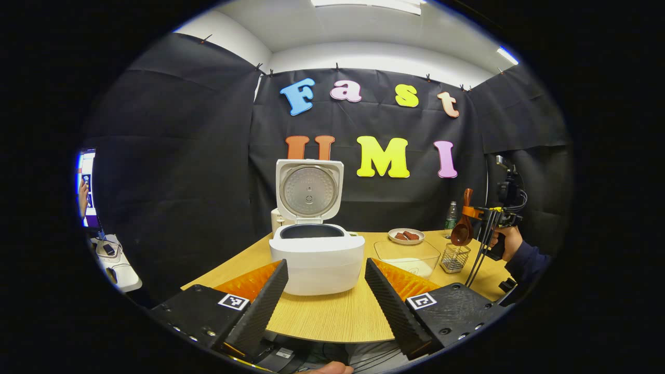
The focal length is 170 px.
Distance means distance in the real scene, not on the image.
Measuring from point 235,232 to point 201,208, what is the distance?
283 mm

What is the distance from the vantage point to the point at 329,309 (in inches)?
11.18

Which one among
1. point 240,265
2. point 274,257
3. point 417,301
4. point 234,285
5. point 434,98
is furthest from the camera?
point 434,98

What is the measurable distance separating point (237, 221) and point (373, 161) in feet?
3.07

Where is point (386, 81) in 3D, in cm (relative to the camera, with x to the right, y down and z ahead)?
(40.1, -91.6, 92.6)

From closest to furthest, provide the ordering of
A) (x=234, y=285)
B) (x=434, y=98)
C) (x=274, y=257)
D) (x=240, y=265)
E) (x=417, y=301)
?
(x=417, y=301) < (x=234, y=285) < (x=274, y=257) < (x=240, y=265) < (x=434, y=98)

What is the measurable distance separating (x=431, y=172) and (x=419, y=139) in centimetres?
26.7

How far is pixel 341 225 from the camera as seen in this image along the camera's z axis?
39.36 inches

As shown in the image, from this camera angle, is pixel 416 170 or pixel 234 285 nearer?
pixel 234 285

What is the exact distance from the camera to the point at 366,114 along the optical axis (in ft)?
3.19

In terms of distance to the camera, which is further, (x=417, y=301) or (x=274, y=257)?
(x=274, y=257)

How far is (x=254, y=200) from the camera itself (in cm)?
98.7

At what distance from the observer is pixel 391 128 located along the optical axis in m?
0.97

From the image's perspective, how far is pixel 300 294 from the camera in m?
0.32

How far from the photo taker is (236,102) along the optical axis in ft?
2.57

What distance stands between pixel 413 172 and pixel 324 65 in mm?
1144

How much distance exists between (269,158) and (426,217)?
3.649 feet

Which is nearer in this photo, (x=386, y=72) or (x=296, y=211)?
(x=296, y=211)

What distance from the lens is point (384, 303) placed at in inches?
3.39

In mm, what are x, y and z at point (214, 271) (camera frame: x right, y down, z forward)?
(-375, 295, 362)

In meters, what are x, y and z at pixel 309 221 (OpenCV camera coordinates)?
(-0.078, 0.123, 0.569)

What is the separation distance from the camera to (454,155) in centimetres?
90.4

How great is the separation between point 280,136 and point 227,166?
39.8 cm
